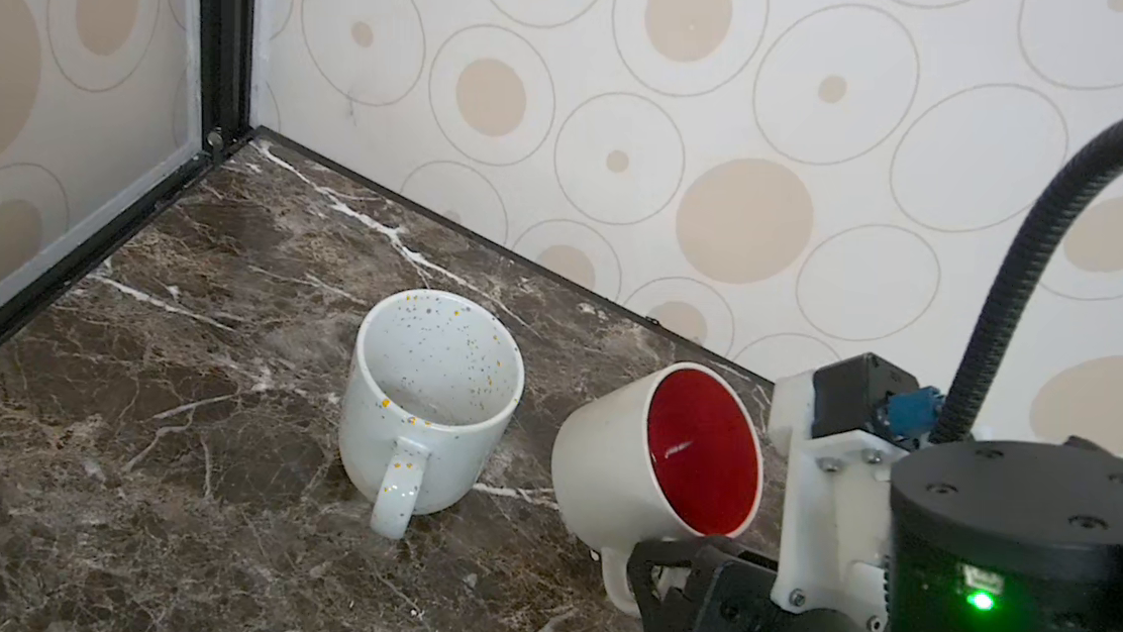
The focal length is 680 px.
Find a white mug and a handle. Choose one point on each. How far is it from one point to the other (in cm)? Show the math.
White mug: pixel (431, 381), depth ≈ 42.5 cm
Handle: pixel (404, 474), depth ≈ 31.1 cm
Gap in the image plane ≈ 3.7 cm
Depth gap = 42.5 − 31.1 = 11.4 cm
Straight-line distance = √(gap in the image plane² + depth gap²) = √(3.7² + 11.4²) = 12.0 cm
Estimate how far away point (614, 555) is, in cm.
35.3
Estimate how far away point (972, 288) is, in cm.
53.1
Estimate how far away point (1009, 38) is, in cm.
42.6
